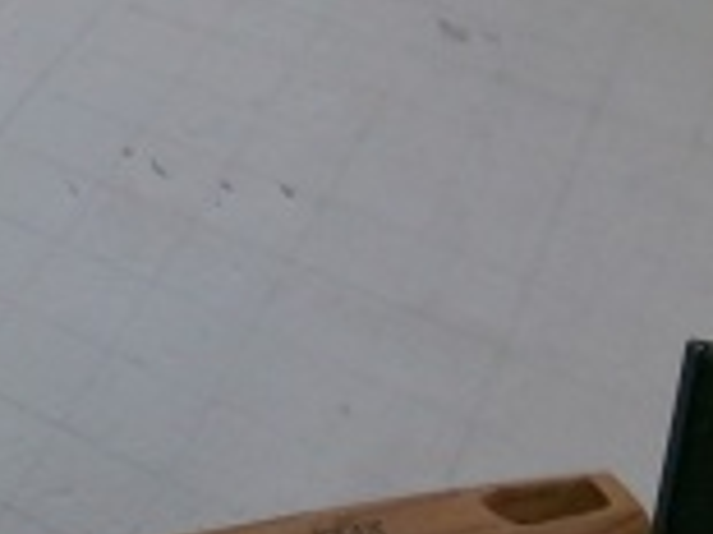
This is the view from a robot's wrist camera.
In camera coordinates, point column 80, row 98 has a depth of 24.4 cm.
The estimated depth of point column 512, row 145 from the camera is 25.9 cm.
Point column 489, row 2 appears at a camera distance of 29.3 cm.
Of point column 218, row 402 and point column 489, row 163, the one with the larger depth is point column 489, row 163.
In this image, the depth of point column 411, row 416 is roughly 20.6 cm.
